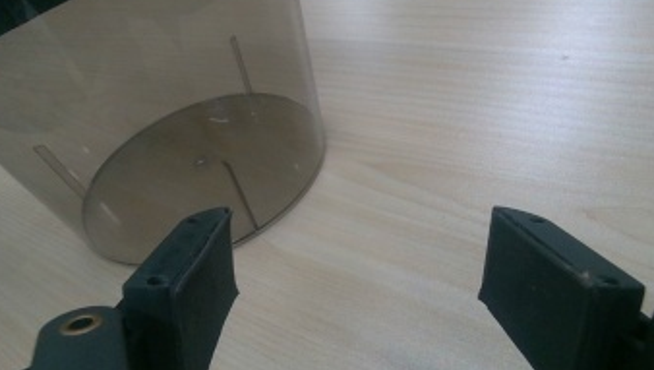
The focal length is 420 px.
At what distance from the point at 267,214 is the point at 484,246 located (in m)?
0.094

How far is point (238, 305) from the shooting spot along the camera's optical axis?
0.553 ft

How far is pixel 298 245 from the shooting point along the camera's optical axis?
0.186 meters

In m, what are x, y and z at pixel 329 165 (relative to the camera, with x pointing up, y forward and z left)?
(0.010, 0.220, -0.001)

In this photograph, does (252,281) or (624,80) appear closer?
(252,281)

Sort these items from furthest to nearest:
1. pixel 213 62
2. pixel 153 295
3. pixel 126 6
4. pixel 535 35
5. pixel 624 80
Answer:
pixel 535 35 → pixel 624 80 → pixel 213 62 → pixel 126 6 → pixel 153 295

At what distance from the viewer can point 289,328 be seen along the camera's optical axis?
157mm

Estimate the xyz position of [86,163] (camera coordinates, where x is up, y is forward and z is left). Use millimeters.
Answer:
(8, 150, 87)

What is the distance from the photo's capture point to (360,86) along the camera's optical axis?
270 mm

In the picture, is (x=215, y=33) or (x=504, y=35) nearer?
(x=215, y=33)

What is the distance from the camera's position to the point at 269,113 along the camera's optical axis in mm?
170

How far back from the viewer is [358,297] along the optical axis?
160 millimetres

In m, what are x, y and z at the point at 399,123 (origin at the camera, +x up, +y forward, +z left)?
(0.034, 0.234, -0.040)

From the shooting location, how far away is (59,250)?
214 mm

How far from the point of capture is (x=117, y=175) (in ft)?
0.506

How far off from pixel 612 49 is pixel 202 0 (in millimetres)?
230

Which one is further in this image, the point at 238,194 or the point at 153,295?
the point at 238,194

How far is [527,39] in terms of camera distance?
271 mm

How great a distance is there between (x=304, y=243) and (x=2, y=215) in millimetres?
196

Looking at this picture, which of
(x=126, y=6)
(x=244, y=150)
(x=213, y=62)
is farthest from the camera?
(x=244, y=150)

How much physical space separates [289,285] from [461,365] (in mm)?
72

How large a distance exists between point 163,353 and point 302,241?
0.121m

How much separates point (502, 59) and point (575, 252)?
21.3cm
